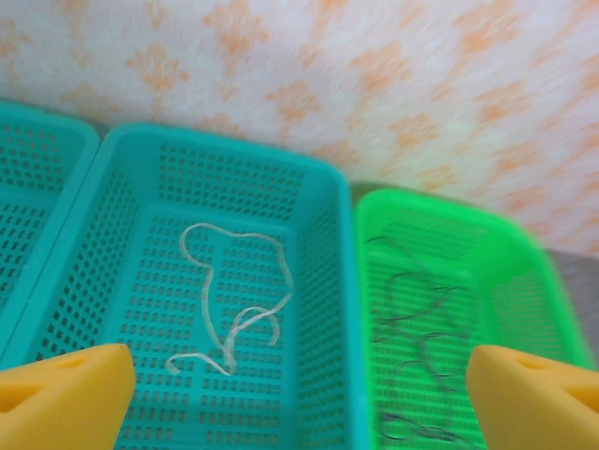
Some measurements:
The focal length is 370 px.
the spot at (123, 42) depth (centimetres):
34
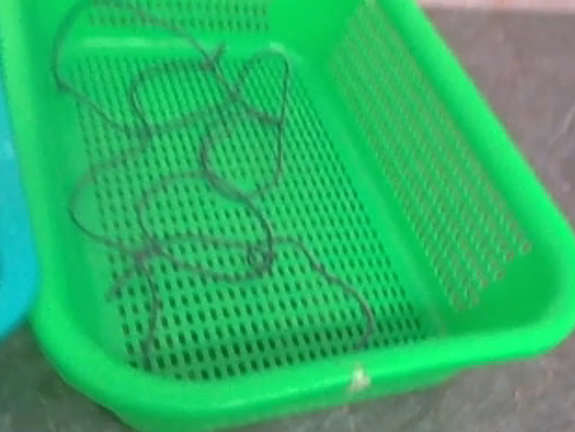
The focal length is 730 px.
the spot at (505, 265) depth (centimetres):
39
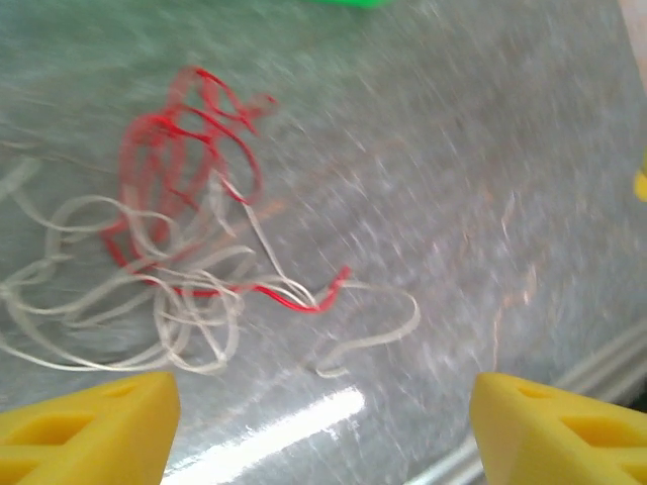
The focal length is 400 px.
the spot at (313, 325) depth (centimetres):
24
